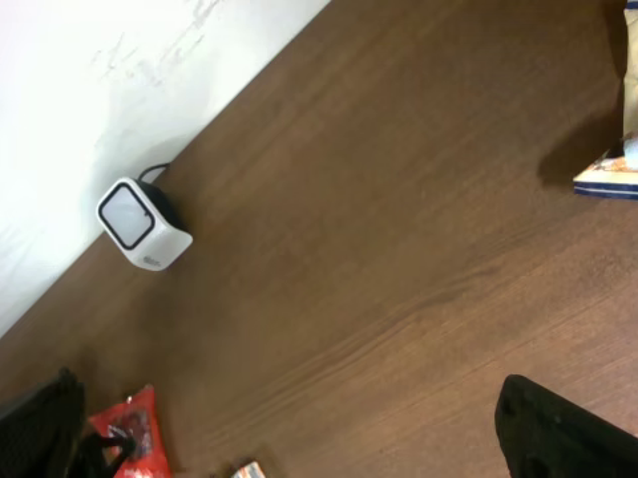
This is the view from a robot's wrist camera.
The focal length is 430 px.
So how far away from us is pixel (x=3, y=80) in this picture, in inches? 17.8 in.
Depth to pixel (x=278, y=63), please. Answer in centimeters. 63.3 cm.
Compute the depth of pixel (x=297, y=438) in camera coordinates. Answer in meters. 0.539 m.
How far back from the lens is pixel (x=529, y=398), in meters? 0.086 m.
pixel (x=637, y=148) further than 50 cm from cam No.
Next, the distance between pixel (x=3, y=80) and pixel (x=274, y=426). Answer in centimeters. 52.3 cm.
